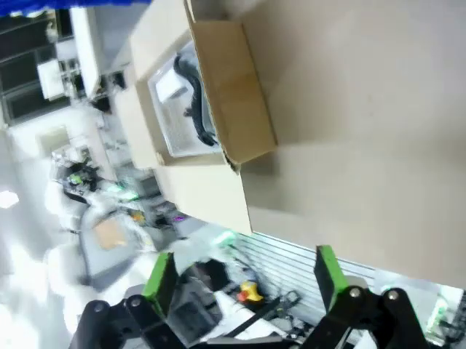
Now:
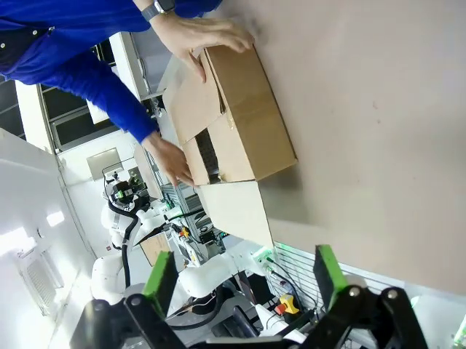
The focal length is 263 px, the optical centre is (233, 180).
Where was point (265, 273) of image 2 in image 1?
[227, 259]
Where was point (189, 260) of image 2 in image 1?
[143, 245]
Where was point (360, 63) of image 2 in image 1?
[361, 55]
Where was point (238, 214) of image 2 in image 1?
[210, 200]
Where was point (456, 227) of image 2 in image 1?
[441, 221]
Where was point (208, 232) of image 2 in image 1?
[164, 216]
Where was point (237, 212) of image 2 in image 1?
[208, 198]
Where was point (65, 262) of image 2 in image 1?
[18, 246]
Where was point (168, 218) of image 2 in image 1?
[123, 201]
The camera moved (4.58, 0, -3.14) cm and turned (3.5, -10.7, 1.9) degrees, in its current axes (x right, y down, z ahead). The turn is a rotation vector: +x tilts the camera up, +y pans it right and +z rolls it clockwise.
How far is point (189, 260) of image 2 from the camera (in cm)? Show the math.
In image 1: (143, 245)
Lens distortion: too large to triangulate
Depth by eye ~ 265.2 cm
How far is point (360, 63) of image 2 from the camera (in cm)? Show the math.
In image 1: (361, 55)
Lens distortion: too large to triangulate
Depth by eye ~ 29.2 cm
